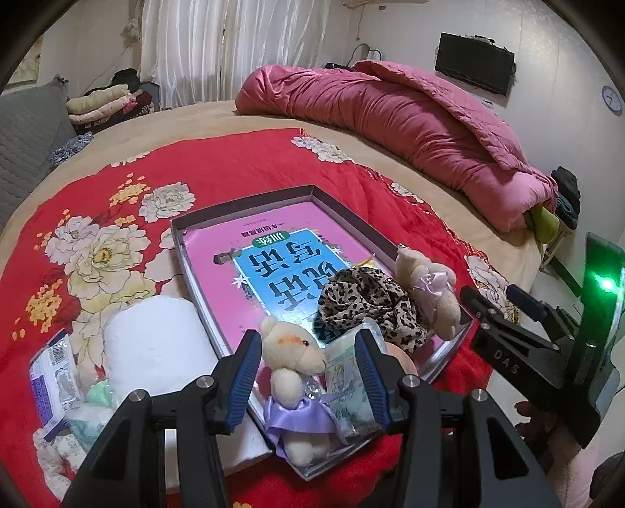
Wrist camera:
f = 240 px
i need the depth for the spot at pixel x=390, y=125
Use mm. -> 616 millimeters
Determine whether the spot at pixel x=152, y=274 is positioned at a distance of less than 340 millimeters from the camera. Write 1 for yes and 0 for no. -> 1
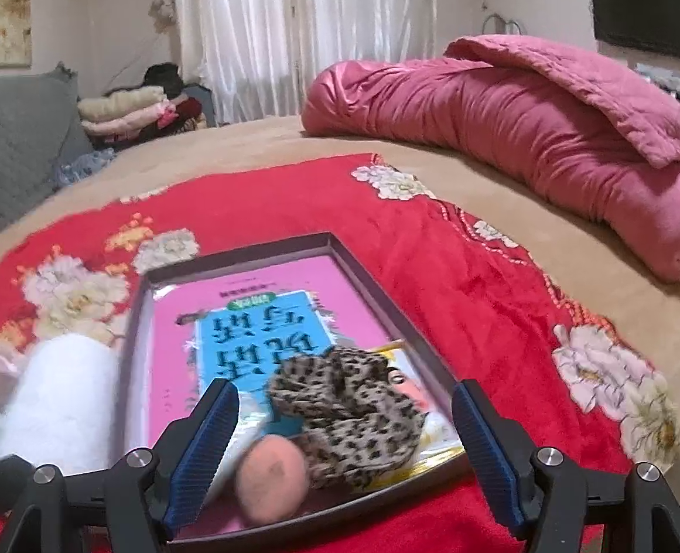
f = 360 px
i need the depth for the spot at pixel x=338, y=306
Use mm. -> 343 millimeters
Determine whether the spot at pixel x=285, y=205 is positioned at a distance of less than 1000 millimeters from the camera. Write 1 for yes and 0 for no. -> 1
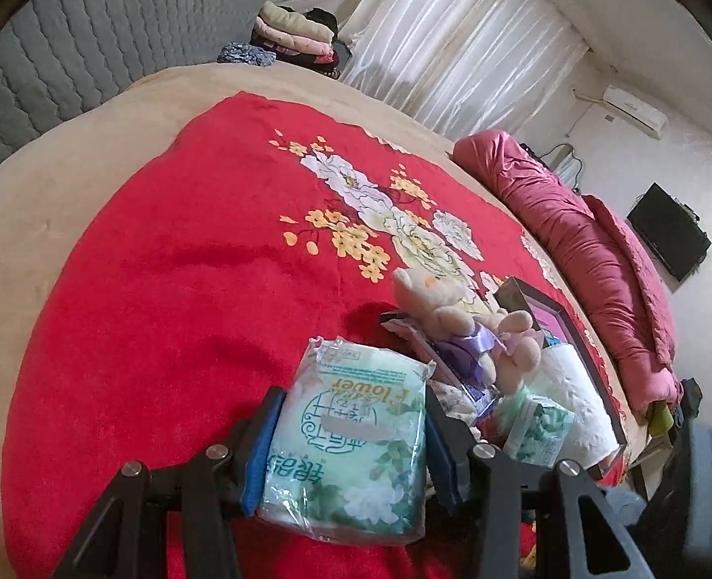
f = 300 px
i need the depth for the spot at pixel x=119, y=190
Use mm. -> 180 millimeters
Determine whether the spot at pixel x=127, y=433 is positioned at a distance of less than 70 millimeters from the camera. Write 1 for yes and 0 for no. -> 0
